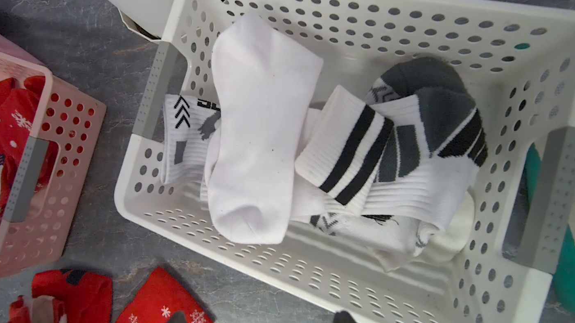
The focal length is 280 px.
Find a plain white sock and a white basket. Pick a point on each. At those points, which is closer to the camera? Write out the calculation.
Plain white sock: pixel (265, 70), depth ≈ 22.1 cm
White basket: pixel (527, 56), depth ≈ 19.5 cm
Compare the depths: 19.5 < 22.1
Closer to the camera: white basket
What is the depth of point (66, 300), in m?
0.312
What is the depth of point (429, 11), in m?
0.190
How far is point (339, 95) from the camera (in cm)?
20.1
